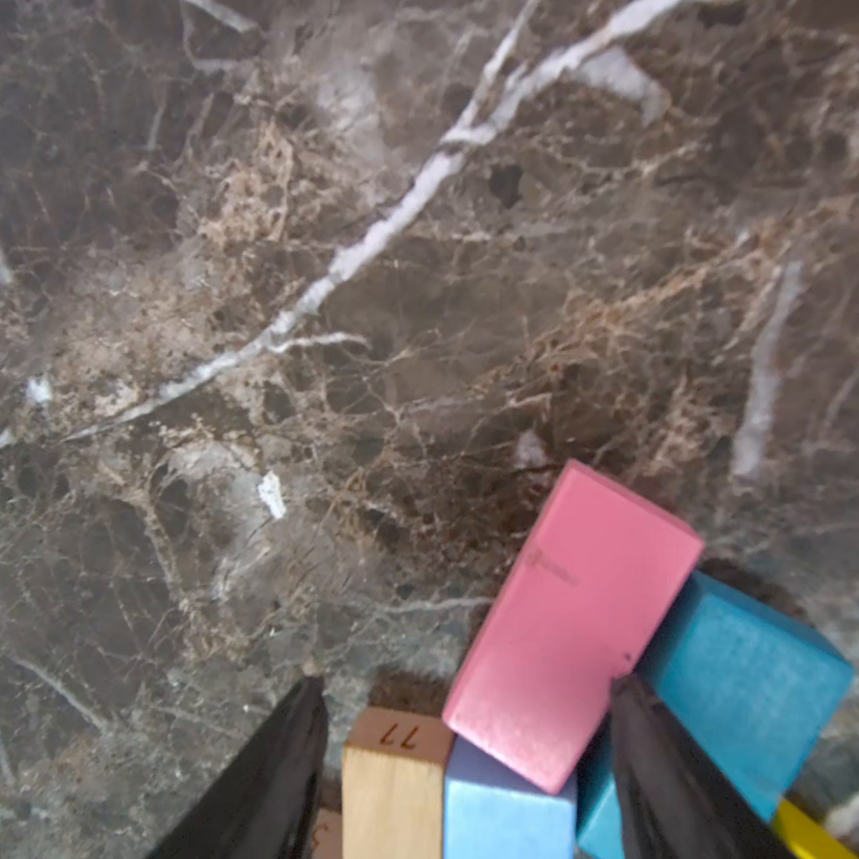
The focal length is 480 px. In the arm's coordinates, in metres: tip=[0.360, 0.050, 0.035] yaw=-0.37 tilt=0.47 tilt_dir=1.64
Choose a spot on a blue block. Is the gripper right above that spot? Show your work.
Blue block: at (505, 810)
Spot straight below the gripper: (478, 677)
Gap right in the picture ~ 0.006 m
Gap up in the picture ~ -0.029 m
Picture right, in the arm's axes = (cos(yaw), sin(yaw)) = (cos(-0.37), sin(-0.37)) = (0.932, -0.362)
Picture up, in the arm's axes = (-sin(yaw), cos(yaw)) = (0.362, 0.932)
Move = gap right * picture right + gap up * picture up = 0.006 * (0.932, -0.362) + (-0.029) * (0.362, 0.932) = (-0.005, -0.029) m
New position = tip + move = (0.360, 0.050) + (-0.005, -0.029) = (0.355, 0.021) m
Distance to move = sqrt((-0.005)**2 + (-0.029)**2) = 0.029 m
Lined up (within 0.02 m)? 0.029 >= 0.02, so no
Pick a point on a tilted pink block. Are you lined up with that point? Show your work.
Tilted pink block: at (573, 624)
Spot straight below the gripper: (478, 677)
Gap right in the picture ~ 0.021 m
Gap up in the picture ~ 0.013 m
Picture right, in the arm's axes = (cos(yaw), sin(yaw)) = (cos(-0.37), sin(-0.37)) = (0.932, -0.362)
Picture up, in the arm's axes = (-sin(yaw), cos(yaw)) = (0.362, 0.932)
Move = gap right * picture right + gap up * picture up = 0.021 * (0.932, -0.362) + 0.013 * (0.362, 0.932) = (0.024, 0.005) m
New position = tip + move = (0.360, 0.050) + (0.024, 0.005) = (0.384, 0.055) m
Distance to move = sqrt(0.024**2 + 0.005**2) = 0.025 m
Lined up (within 0.02 m)? 0.025 >= 0.02, so no
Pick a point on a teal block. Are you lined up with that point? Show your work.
Teal block: at (744, 678)
Spot straight below the gripper: (478, 677)
Gap right in the picture ~ 0.052 m
Gap up in the picture ~ 0.006 m
Picture right, in the arm's axes = (cos(yaw), sin(yaw)) = (cos(-0.37), sin(-0.37)) = (0.932, -0.362)
Picture up, in the arm's axes = (-sin(yaw), cos(yaw)) = (0.362, 0.932)
Move = gap right * picture right + gap up * picture up = 0.052 * (0.932, -0.362) + 0.006 * (0.362, 0.932) = (0.051, -0.013) m
New position = tip + move = (0.360, 0.050) + (0.051, -0.013) = (0.411, 0.037) m
Distance to move = sqrt(0.051**2 + (-0.013)**2) = 0.053 m
Lined up (within 0.02 m)? 0.053 >= 0.02, so no
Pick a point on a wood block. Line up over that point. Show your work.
Wood block: at (394, 789)
Spot straight below the gripper: (478, 677)
Gap right in the picture ~ -0.020 m
Gap up in the picture ~ -0.028 m
Picture right, in the arm's axes = (cos(yaw), sin(yaw)) = (cos(-0.37), sin(-0.37)) = (0.932, -0.362)
Picture up, in the arm's axes = (-sin(yaw), cos(yaw)) = (0.362, 0.932)
Move = gap right * picture right + gap up * picture up = -0.020 * (0.932, -0.362) + (-0.028) * (0.362, 0.932) = (-0.029, -0.019) m
New position = tip + move = (0.360, 0.050) + (-0.029, -0.019) = (0.331, 0.031) m
Distance to move = sqrt((-0.029)**2 + (-0.019)**2) = 0.035 m
Lined up before the move (within 0.02 m)? 0.035 >= 0.02, so no
